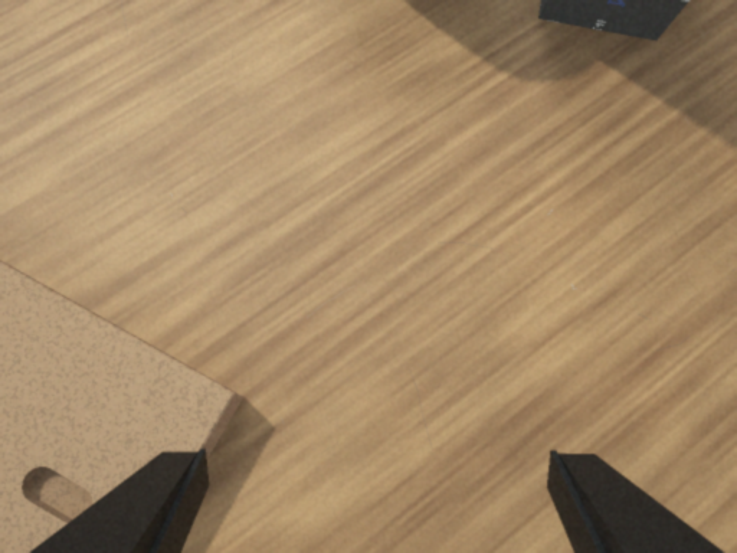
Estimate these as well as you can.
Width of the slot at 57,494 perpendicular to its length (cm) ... 1 centimeter
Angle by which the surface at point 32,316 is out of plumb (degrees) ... 90 deg
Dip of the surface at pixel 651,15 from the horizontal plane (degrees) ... 90 deg
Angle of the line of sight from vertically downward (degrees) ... 15 deg
